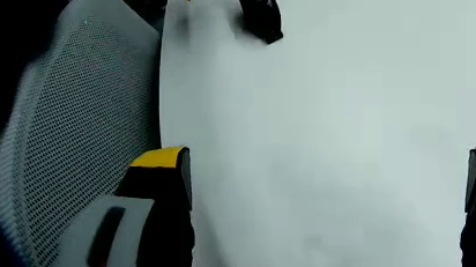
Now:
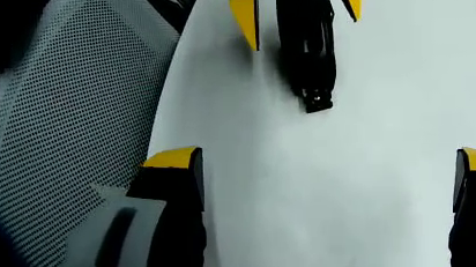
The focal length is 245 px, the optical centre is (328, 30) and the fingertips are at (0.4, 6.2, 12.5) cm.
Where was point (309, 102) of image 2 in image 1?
[267, 36]
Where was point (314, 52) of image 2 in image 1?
[264, 1]
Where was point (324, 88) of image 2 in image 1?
[275, 27]
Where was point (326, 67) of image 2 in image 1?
[273, 9]
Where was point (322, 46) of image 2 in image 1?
out of view
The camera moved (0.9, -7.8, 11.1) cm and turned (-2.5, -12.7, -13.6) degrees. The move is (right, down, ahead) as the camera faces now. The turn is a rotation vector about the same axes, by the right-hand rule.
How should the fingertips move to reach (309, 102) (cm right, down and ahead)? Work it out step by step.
Match in image 1: (267, 36)
Lens distortion: small
With the camera's turn undone = (267, 36) rotated by (2.5, 12.7, 13.6) degrees = (324, 18)
Disparity in y = 18 - 102 = -84 px
Pixels from centre = 18 - 30 = -12 px
Depth = (focal length * move down - pixels from centre * move ahead) / disparity = (245 * (-7.8) - (-12) * 11.1) / (-84) = (-1911 - (-133.2)) / (-84) = -1777.8 / (-84) = 21.2 cm
Right of the camera ≈ -1.8 cm
Down from the camera ≈ 6.5 cm
From the fingertips = (right, down, depth) - fingertips = (-1.8, 6.5, 21.2) - (0.4, 6.2, 12.5) = (-2.2, 0.3, 8.7) cm
If I closed now, would that point be between the fingertips? no
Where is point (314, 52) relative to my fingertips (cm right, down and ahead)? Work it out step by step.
Match in image 1: (264, 1)
Lens distortion: small
With the camera's turn undone = (264, 1) rotated by (2.5, 12.7, 13.6) degrees = (329, -16)
Disparity in y = -16 - 52 = -68 px
Pixels from centre = -16 - 30 = -46 px
Depth = (focal length * move down - pixels from centre * move ahead) / disparity = (245 * (-7.8) - (-46) * 11.1) / (-68) = (-1911 - (-510.6)) / (-68) = -1400.4 / (-68) = 20.6 cm
Right of the camera = (x - centre x) * depth / focal length = (314 - 328) * 20.6 / 245 = -1.2 cm
Down from the camera = (y - centre y) * depth / focal length = (52 - 30) * 20.6 / 245 = 1.8 cm
From the fingertips = (right, down, depth) - fingertips = (-1.2, 1.8, 20.6) - (0.4, 6.2, 12.5) = (-1.6, -4.4, 8.1) cm
If I closed now, would that point be between the fingertips? no
